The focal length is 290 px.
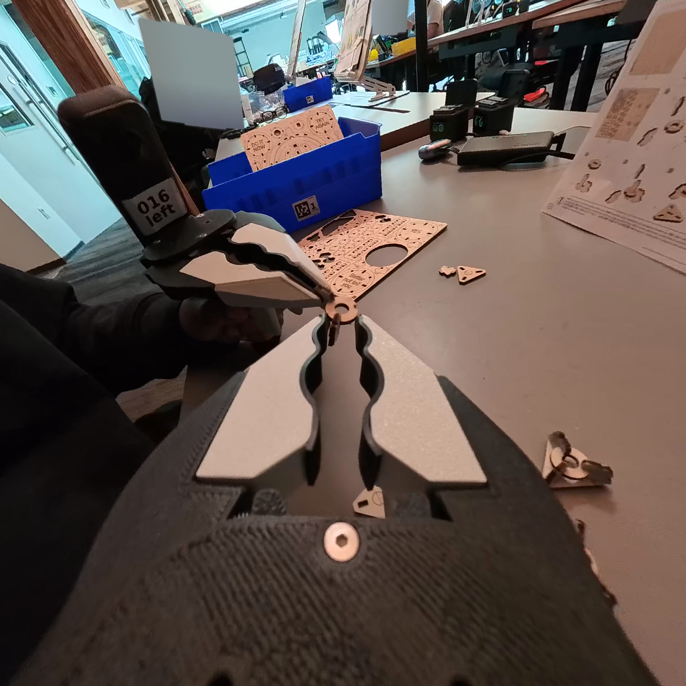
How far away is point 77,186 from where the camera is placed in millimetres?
3693

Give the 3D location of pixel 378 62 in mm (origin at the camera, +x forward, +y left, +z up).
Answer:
(3091, -382, 3010)

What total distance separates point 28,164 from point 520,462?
5044mm

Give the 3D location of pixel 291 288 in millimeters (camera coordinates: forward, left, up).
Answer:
(156, 28, 29)

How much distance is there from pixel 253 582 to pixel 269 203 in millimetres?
480

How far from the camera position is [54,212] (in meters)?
3.239

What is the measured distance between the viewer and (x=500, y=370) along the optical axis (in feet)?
0.705

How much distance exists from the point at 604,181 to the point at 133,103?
1.313 ft

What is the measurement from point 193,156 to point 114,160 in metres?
2.252

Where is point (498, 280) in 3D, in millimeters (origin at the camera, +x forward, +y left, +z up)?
(282, -153, 61)

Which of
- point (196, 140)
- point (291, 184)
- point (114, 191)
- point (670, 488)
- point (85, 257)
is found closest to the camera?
point (670, 488)

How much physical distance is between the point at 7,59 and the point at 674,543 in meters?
6.031

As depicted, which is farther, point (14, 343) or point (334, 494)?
point (14, 343)

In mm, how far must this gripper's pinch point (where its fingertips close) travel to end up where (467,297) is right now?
176

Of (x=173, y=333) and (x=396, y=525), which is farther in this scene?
(x=173, y=333)

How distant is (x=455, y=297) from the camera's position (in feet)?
0.925

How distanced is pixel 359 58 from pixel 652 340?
1.176 metres

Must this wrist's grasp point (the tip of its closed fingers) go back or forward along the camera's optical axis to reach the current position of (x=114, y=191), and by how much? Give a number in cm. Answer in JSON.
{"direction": "forward", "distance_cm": 3.4}

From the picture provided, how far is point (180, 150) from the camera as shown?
185.3 centimetres

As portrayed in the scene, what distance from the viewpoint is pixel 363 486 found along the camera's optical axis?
18.2cm

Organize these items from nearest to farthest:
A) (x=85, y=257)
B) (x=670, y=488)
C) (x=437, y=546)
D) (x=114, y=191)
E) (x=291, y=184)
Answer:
1. (x=437, y=546)
2. (x=670, y=488)
3. (x=114, y=191)
4. (x=291, y=184)
5. (x=85, y=257)

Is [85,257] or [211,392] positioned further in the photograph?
[85,257]

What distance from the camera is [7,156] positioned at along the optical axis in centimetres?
294.4

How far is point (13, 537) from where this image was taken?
0.562 ft

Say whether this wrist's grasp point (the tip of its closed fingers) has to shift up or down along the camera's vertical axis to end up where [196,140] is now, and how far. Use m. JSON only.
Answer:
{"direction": "up", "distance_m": 1.290}

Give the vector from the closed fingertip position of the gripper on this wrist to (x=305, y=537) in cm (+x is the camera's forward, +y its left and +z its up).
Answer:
(-10.2, 0.7, -4.8)

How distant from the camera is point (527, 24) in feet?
5.528
